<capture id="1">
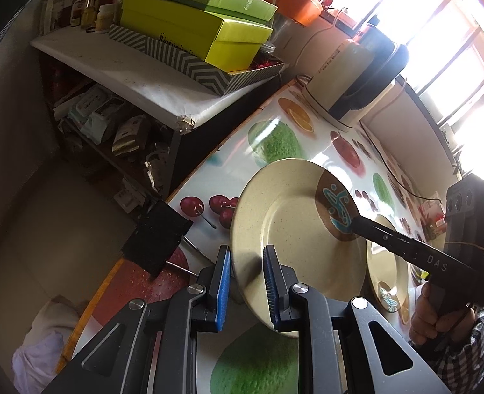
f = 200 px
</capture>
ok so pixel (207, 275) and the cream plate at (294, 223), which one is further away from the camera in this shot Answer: The cream plate at (294, 223) is further away.
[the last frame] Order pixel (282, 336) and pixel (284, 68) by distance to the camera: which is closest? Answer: Pixel (282, 336) is nearer the lens.
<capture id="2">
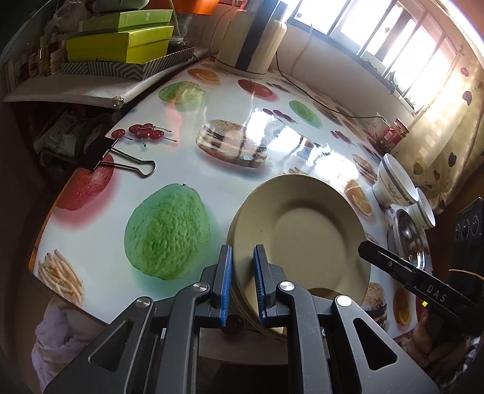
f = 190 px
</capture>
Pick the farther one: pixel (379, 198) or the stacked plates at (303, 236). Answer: It's pixel (379, 198).
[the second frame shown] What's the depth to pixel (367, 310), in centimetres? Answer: Looks like 16.2cm.
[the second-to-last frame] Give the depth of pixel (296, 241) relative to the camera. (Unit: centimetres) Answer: 15.2cm or so.
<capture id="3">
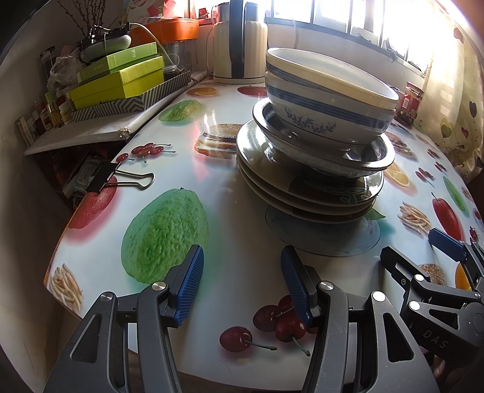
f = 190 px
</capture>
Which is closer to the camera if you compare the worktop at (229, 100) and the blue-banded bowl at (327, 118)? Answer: The blue-banded bowl, it seems.
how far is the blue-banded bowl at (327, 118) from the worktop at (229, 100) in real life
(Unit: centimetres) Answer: 26.9cm or so.
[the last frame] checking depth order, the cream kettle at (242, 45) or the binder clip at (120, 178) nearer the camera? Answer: The binder clip, by the look of it.
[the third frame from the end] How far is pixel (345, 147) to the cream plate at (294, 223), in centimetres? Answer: The distance is about 26.0cm.
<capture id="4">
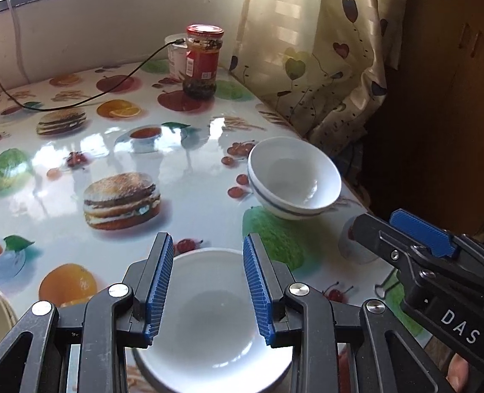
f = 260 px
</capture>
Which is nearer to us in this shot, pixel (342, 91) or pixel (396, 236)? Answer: The nearer one is pixel (396, 236).
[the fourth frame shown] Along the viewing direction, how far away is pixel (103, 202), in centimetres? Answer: Depth: 27.2cm.
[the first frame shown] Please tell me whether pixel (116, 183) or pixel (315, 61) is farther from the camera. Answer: My answer is pixel (116, 183).
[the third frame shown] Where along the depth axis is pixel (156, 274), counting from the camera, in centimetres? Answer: About 11.6cm.
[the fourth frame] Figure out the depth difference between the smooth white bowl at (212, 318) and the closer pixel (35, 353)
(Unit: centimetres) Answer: About 13.3cm further away.
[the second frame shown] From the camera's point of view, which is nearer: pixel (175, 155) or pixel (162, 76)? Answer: I'd say pixel (175, 155).
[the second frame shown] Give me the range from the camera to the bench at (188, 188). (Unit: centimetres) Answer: Depth: 17.6cm.
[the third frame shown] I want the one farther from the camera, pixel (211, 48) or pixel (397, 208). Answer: Pixel (211, 48) is the more distant one.
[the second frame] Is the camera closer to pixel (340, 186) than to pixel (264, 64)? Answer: Yes.
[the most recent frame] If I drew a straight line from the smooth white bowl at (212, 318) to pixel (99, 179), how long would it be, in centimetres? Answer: approx 22.4cm
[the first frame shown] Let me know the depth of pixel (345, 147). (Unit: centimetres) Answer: Around 32.9cm.
